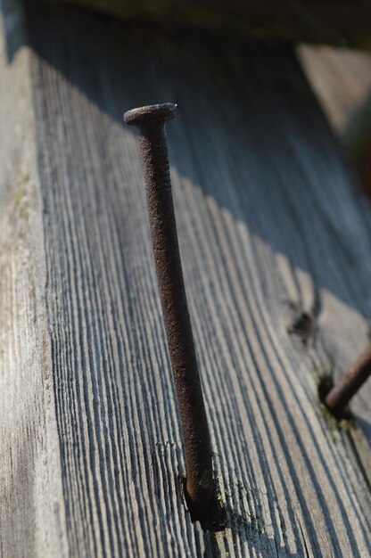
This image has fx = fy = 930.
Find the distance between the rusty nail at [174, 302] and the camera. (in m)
approximately 0.14 m
